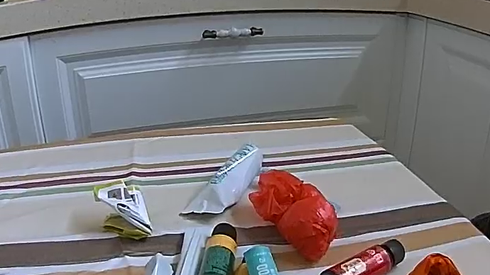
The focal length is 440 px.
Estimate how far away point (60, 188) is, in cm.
42.3
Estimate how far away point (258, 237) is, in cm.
35.0
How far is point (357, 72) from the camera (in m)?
0.946
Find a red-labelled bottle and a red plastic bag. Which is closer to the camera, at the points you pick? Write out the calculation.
Red-labelled bottle: at (373, 263), depth ≈ 28.8 cm
Red plastic bag: at (282, 198), depth ≈ 34.6 cm
Comparison: 28.8 < 34.6
Closer: red-labelled bottle
